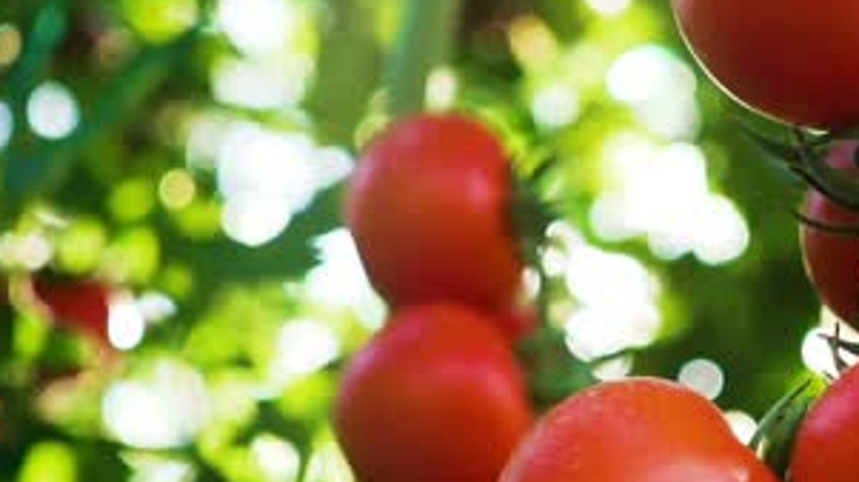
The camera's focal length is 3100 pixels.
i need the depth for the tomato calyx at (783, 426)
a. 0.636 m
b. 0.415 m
a
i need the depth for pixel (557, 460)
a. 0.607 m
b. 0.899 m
a
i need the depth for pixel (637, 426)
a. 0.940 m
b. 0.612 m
b
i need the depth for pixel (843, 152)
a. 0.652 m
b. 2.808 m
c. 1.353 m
a
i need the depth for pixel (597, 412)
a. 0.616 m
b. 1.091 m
a
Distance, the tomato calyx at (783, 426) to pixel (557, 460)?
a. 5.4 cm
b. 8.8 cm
a
